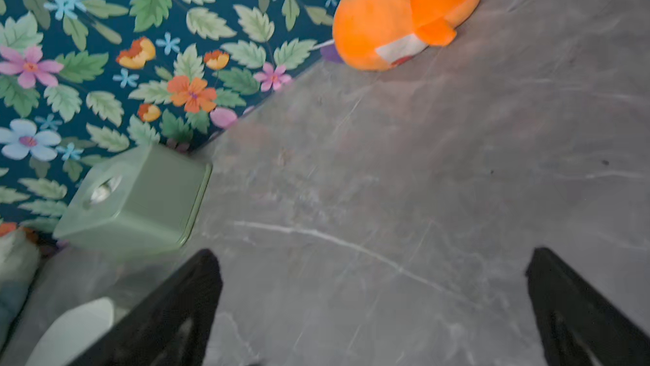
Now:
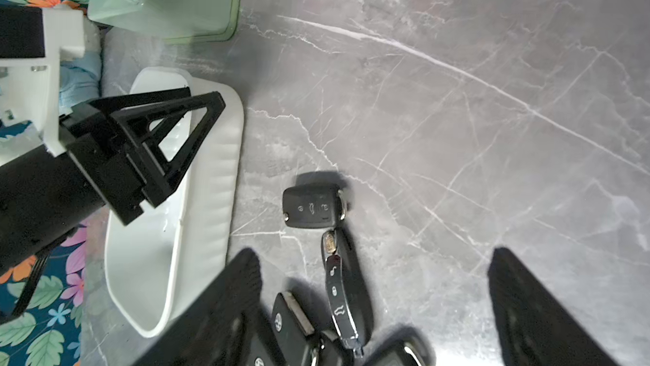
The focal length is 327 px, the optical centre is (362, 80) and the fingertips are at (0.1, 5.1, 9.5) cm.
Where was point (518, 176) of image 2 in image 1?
[394, 325]
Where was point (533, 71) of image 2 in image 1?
[398, 239]
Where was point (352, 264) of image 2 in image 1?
out of view
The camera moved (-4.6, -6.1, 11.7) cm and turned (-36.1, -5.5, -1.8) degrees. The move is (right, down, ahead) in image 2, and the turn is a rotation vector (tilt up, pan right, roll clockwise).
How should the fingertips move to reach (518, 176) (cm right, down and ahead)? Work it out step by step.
Same point in image 1: (394, 325)
Lens distortion: small
Without the rotation = (394, 325) rotated by (36.1, 5.5, 1.8) degrees = (414, 86)
Shift in x = 414 - 518 = -104 px
Pixels from centre = 414 - 362 = 52 px
Depth = (focal length * move right - pixels from centre * move ahead) / shift = (327 * (-4.6) - 52 * 11.7) / (-104) = (-1504.2 - 608.4) / (-104) = -2112.6 / (-104) = 20.3 cm
Right of the camera ≈ 9.7 cm
Down from the camera ≈ 5.5 cm
From the fingertips = (right, down, depth) - fingertips = (9.7, 5.5, 20.3) - (0.1, 5.1, 9.5) = (9.6, 0.4, 10.8) cm
Would closing now pinch that exact spot? no
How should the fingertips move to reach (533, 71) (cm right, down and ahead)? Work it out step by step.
Same point in image 1: (398, 239)
Lens distortion: small
Without the rotation = (398, 239) rotated by (36.1, 5.5, 1.8) degrees = (425, 23)
Shift in x = 425 - 533 = -108 px
Pixels from centre = 425 - 362 = 63 px
Depth = (focal length * move right - pixels from centre * move ahead) / shift = (327 * (-4.6) - 63 * 11.7) / (-108) = (-1504.2 - 737.1) / (-108) = -2241.3 / (-108) = 20.8 cm
Right of the camera = (x - centre x) * depth / focal length = (533 - 362) * 20.8 / 327 = 10.9 cm
Down from the camera = (y - centre y) * depth / focal length = (71 - 80) * 20.8 / 327 = -0.6 cm
From the fingertips = (right, down, depth) - fingertips = (10.9, -0.6, 20.8) - (0.1, 5.1, 9.5) = (10.8, -5.7, 11.3) cm
Would closing now pinch that exact spot? no
